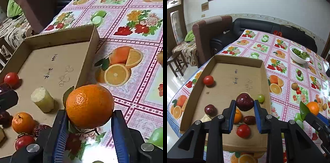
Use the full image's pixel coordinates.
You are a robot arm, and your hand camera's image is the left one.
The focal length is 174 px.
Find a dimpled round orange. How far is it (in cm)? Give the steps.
Location: (89, 106)
Endpoints: (67, 114), (113, 98)
Size in the image = √((113 − 67)² + (114 − 98)²) = 49 px
Real size ≈ 3.4 cm
Depth = focal length × real size ÷ size in the image = 174 × 3.4 ÷ 49 = 12.1 cm
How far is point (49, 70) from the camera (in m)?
0.35
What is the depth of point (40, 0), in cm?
139.5
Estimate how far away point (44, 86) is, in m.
0.32
